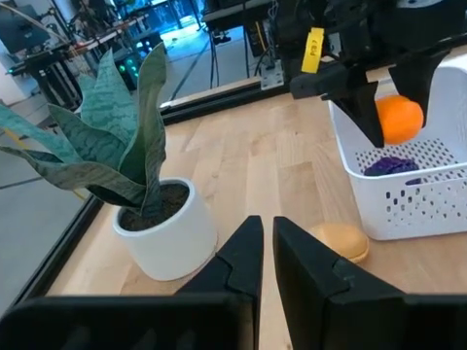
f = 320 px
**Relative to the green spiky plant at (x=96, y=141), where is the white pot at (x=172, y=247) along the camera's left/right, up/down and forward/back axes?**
right: 6.1 cm; down: 10.5 cm; forward: 3.8 cm

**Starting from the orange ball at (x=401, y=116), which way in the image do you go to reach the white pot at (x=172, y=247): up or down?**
down

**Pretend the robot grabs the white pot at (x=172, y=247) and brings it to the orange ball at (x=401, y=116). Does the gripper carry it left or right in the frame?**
right

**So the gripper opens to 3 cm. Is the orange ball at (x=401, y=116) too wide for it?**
yes

